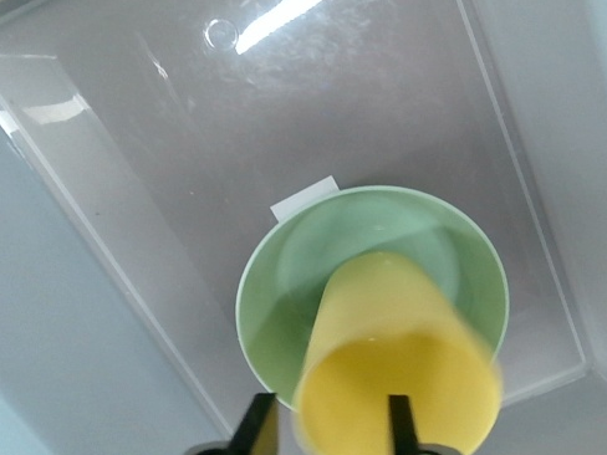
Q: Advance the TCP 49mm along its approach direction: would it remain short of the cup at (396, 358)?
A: Yes.
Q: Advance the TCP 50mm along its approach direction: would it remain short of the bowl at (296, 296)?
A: Yes.
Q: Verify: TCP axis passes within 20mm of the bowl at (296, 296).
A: No.
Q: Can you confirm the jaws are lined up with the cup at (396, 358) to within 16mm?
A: No.
